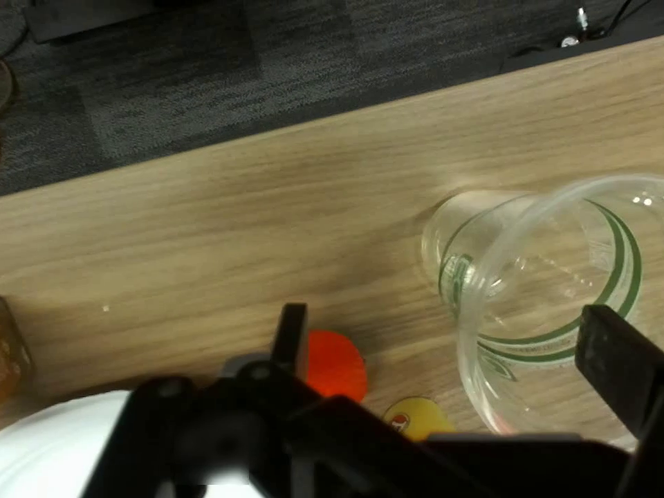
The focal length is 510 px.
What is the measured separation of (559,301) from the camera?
0.275 meters

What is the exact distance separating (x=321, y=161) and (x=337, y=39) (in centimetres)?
111.5

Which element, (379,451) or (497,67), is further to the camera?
(497,67)

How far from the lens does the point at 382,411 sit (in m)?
0.279

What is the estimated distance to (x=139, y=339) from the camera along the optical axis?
0.251 metres

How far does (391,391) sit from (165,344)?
0.397ft

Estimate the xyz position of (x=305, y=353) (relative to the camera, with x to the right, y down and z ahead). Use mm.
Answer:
(-7, 30, 144)

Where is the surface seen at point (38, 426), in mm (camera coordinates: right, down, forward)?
(-131, 79, 231)

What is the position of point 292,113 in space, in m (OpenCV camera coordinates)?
(-0.100, -0.341, 1.285)

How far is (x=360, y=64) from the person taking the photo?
4.169 ft

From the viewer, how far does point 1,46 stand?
1.168 m

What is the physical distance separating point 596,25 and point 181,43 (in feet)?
3.248

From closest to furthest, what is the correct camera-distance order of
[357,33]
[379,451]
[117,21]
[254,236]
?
[379,451], [254,236], [117,21], [357,33]

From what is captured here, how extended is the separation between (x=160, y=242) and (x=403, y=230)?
117 mm

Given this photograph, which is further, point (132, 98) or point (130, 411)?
point (132, 98)

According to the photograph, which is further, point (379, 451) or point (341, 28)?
point (341, 28)

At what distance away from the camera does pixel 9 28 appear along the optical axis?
1.161m

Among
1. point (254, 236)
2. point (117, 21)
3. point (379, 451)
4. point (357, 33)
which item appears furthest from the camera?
point (357, 33)

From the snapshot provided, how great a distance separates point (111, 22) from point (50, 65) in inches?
6.93

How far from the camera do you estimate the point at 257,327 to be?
0.844 ft

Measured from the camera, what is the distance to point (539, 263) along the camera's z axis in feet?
0.879

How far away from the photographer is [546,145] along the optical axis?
251 millimetres

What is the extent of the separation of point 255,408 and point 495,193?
188 millimetres
